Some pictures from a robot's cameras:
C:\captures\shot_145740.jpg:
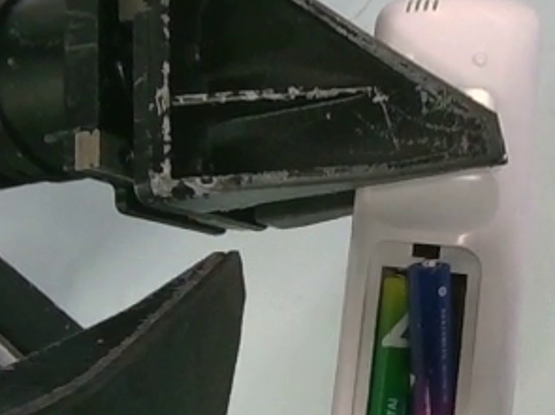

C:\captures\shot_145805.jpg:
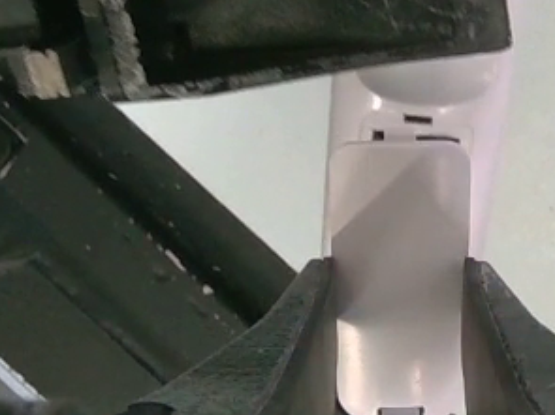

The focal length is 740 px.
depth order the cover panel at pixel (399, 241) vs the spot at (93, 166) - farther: the spot at (93, 166)
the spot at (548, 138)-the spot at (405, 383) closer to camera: the spot at (405, 383)
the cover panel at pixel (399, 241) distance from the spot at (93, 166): 12.6 inches
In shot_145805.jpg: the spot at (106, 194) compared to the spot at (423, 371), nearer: the spot at (423, 371)
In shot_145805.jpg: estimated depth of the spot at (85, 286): 17.6 inches
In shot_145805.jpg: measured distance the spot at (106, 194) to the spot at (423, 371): 12.2 inches
